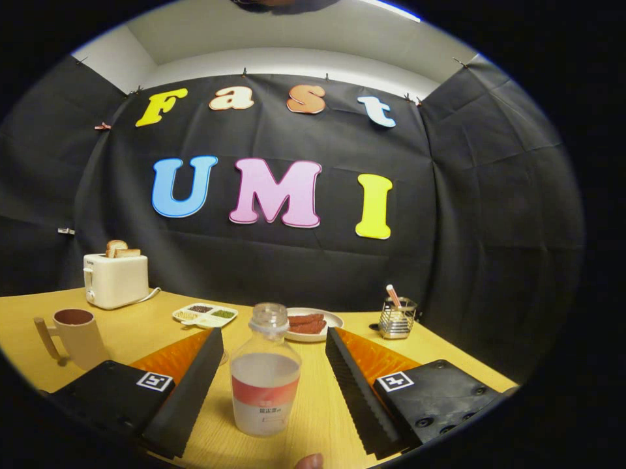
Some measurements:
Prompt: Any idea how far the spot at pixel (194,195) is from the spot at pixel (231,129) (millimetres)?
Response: 382 millimeters

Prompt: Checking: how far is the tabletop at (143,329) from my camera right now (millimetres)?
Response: 310 millimeters

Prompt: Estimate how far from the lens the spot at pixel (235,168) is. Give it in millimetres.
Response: 790 millimeters

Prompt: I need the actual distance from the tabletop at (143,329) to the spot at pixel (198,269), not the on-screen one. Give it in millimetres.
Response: 447 millimeters

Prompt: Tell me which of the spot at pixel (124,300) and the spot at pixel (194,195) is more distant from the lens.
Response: The spot at pixel (194,195)

